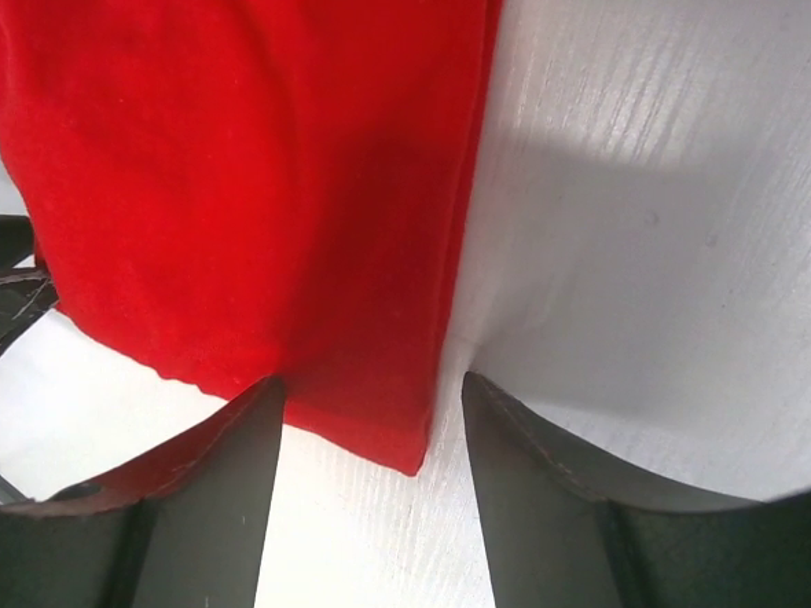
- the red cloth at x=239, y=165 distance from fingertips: 7 cm
